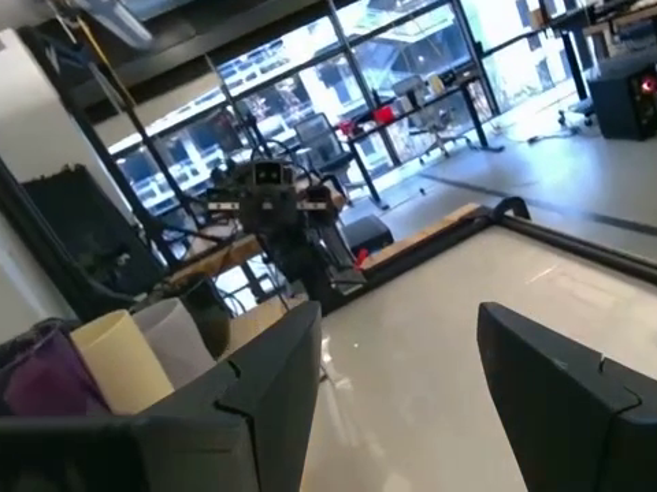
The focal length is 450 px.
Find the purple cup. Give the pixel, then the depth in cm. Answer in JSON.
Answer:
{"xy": [15, 386], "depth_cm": 23.1}

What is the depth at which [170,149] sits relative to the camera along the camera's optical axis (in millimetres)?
4668

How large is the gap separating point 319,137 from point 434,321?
432.3cm

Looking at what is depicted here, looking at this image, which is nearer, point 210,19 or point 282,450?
point 282,450

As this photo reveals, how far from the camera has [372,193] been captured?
4812 millimetres

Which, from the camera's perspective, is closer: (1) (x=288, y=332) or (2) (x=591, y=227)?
(1) (x=288, y=332)

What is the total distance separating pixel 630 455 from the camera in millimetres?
52

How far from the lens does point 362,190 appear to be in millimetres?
4892

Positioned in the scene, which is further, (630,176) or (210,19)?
(210,19)

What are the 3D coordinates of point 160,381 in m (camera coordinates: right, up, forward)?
(-0.123, -0.100, 0.339)

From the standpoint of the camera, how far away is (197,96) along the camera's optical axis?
4.611 meters

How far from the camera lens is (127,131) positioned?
14.318ft

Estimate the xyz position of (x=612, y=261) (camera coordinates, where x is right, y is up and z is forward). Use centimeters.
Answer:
(38.1, -2.1, 56.2)

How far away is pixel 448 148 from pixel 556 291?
4.550 m

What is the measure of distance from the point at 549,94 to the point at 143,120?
13.963ft

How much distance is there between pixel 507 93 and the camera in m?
4.662

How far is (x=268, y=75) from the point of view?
4.617 meters

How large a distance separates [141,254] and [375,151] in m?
3.167
